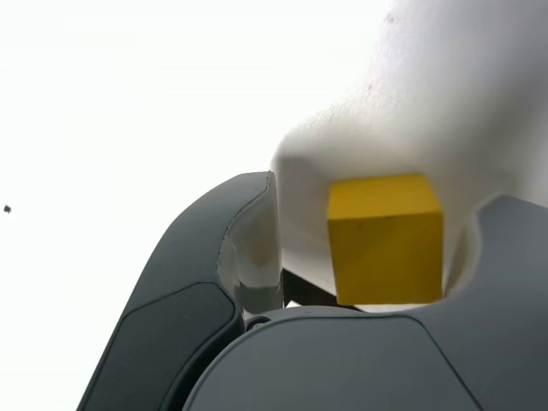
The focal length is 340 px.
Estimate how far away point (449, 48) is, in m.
0.12
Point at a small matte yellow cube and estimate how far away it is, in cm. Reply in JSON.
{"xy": [387, 238], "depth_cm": 12.1}
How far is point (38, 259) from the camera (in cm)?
22.5
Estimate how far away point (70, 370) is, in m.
0.28
